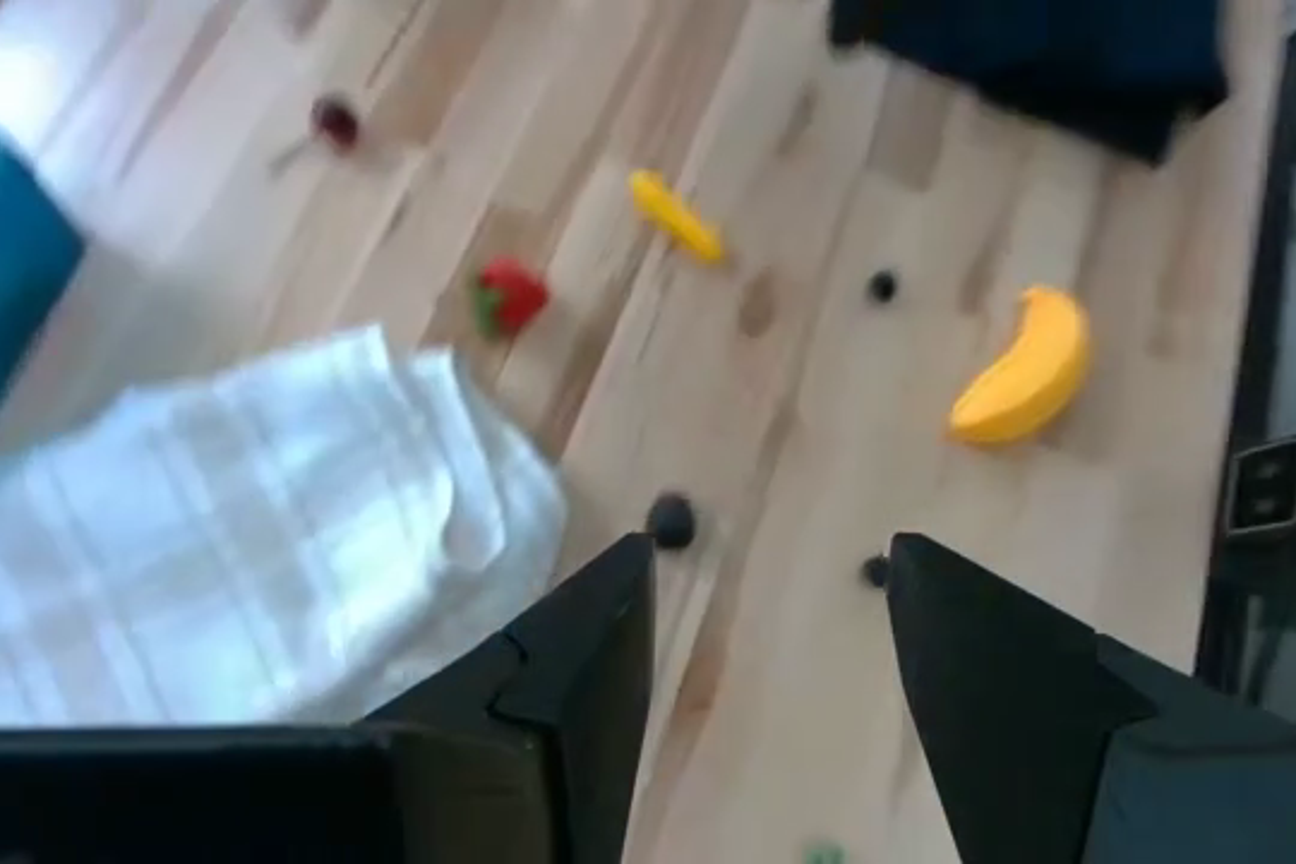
0.09 m of clearance, enough for the banana at (1023, 387)?
[a] No
[b] Yes
-> [b] Yes
how far between the strawberry at (510, 289) and the banana at (1023, 387)
[a] 0.450 m
[b] 0.247 m
[c] 0.136 m
-> [b] 0.247 m
Before I go further, how long is the banana at (1023, 387)?
[a] 0.033 m
[b] 0.137 m
[c] 0.085 m
[d] 0.053 m
-> [c] 0.085 m
Estimate depth: the strawberry at (510, 289).
[a] 0.366 m
[b] 1.398 m
[c] 0.716 m
-> [a] 0.366 m
